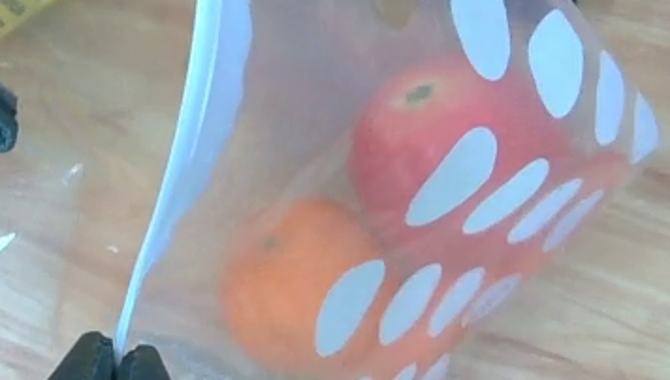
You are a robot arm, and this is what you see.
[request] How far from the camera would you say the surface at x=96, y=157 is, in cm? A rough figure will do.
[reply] 42 cm
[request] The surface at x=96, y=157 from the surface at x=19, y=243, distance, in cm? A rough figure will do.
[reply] 6 cm
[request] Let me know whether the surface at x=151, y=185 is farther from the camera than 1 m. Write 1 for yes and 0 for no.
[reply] 0
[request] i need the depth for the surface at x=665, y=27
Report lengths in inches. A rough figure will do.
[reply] 16 in
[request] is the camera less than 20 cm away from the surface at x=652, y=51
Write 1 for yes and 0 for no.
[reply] 0
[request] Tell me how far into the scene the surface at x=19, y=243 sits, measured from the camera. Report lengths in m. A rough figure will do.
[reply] 0.41 m
